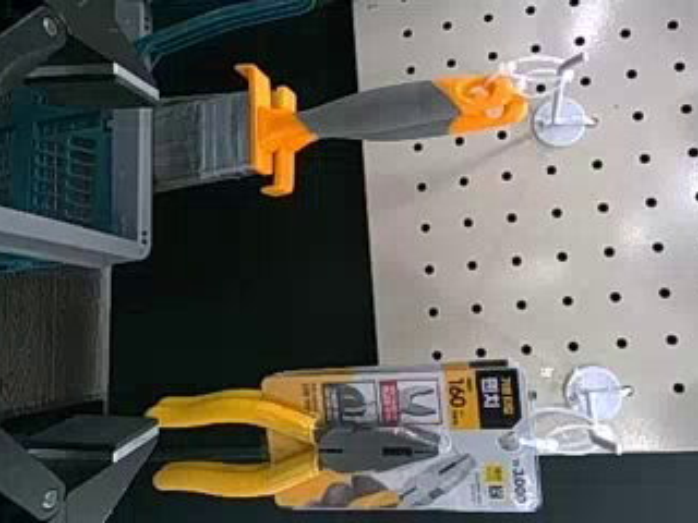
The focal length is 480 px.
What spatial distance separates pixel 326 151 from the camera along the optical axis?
15.20 inches

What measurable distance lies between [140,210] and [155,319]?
15.9 centimetres

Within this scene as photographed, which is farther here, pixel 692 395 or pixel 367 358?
pixel 367 358

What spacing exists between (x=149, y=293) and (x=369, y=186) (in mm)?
219

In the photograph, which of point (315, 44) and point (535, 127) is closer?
point (535, 127)

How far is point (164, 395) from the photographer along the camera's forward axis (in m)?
0.408

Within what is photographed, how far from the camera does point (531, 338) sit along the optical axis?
30.8 cm

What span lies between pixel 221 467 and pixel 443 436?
0.402 ft

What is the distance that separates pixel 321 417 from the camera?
0.250 m

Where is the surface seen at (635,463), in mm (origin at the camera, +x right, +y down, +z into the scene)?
(190, 134, 301)

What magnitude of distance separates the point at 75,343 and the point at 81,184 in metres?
0.176

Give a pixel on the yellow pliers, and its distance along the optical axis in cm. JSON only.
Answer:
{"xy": [345, 447], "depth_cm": 23.3}

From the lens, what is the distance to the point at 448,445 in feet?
0.755

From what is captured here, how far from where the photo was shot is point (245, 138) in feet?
0.954

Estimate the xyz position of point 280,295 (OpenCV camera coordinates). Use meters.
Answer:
(-0.055, 0.027, 0.388)

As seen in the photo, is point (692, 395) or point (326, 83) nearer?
point (692, 395)

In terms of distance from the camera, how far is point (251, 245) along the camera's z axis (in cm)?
39.9

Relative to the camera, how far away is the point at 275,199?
0.396 meters
